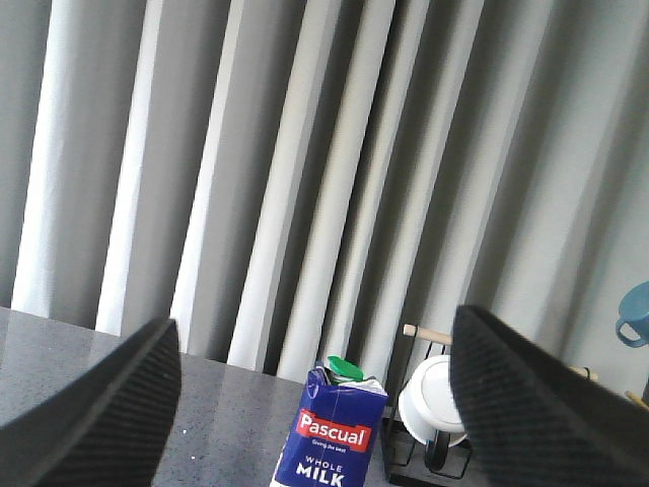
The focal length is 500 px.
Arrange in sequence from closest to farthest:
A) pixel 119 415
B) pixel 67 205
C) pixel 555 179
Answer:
pixel 119 415
pixel 555 179
pixel 67 205

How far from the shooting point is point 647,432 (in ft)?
0.219

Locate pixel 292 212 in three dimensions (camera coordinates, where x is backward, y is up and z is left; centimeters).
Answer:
(-76.1, 1.3, 5.0)

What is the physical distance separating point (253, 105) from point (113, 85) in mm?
227

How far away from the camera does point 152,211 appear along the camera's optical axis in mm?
779

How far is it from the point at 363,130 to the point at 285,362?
39.5cm

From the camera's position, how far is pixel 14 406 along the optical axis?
58.5 cm

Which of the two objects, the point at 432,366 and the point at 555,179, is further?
the point at 555,179

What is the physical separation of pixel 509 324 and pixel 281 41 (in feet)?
1.798

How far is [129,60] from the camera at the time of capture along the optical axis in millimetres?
782

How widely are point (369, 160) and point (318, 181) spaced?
0.091m

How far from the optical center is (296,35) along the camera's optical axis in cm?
75.5

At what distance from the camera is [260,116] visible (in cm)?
75.8

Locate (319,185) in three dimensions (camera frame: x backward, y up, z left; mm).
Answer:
(-779, 57, 8)

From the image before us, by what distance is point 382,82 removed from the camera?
70.5 cm

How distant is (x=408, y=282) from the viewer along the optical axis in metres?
0.765

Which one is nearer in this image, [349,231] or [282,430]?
[282,430]

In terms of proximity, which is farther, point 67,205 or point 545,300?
point 67,205

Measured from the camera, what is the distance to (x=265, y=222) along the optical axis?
767mm

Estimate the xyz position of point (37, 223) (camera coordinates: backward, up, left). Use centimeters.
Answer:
(-78.2, -0.4, 44.9)

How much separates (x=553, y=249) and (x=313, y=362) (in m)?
0.407

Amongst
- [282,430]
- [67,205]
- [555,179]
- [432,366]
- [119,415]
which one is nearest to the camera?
[119,415]

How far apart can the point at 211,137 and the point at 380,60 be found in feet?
0.881
